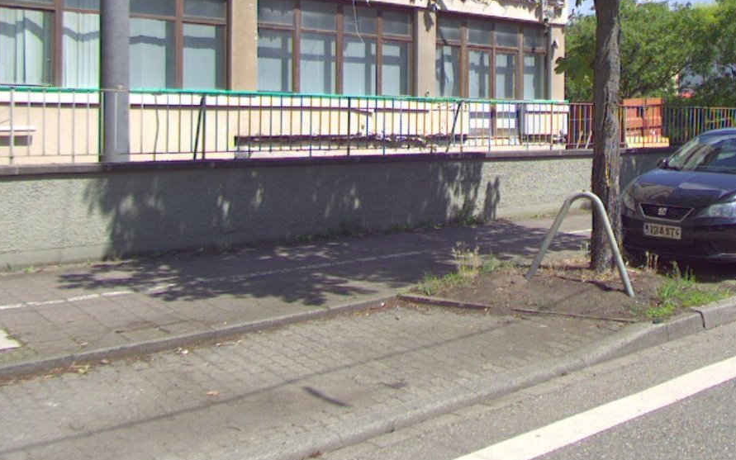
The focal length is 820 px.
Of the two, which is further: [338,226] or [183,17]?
[183,17]

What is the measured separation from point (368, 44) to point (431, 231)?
12.8m

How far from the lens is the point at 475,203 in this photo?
11.7m

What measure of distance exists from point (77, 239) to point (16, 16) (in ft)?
33.7

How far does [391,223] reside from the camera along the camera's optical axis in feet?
35.5

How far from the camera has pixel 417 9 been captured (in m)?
22.5

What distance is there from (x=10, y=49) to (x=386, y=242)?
10888 mm

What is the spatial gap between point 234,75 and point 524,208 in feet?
30.8

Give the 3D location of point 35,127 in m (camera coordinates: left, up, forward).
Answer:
(6.64, 2.00, 16.64)

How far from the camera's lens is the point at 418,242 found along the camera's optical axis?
9.79m

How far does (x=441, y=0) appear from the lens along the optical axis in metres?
22.9

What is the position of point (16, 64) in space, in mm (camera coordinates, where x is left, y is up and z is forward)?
(7134, 3246, 16767)

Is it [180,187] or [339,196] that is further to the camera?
[339,196]

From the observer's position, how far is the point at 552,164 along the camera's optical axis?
1273cm

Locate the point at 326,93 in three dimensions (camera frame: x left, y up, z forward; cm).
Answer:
(105, 335, 2079)

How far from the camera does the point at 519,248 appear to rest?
30.4 ft

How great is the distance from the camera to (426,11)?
2266 centimetres

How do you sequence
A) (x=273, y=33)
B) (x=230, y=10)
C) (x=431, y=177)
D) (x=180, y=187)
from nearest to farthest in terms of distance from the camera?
(x=180, y=187), (x=431, y=177), (x=230, y=10), (x=273, y=33)

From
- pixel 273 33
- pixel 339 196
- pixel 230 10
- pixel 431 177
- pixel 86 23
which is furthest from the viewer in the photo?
pixel 273 33

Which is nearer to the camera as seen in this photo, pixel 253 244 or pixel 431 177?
pixel 253 244

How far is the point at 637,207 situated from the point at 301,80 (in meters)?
14.0

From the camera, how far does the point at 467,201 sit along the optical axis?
11627mm

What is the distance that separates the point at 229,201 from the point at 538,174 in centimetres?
531
